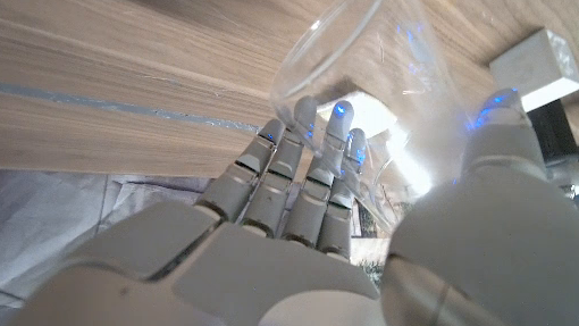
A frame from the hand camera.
Weighing the spot at (560, 77) against the spot at (72, 183) for camera distance, the nearer is the spot at (560, 77).
Weighing the spot at (116, 91) against the spot at (117, 125) for camera distance, the nearer is the spot at (116, 91).
Weighing the spot at (78, 227) against the spot at (131, 3) for camera distance, the nearer is the spot at (131, 3).
The distance from the camera to the spot at (49, 191) is four hundred fifty-eight millimetres.
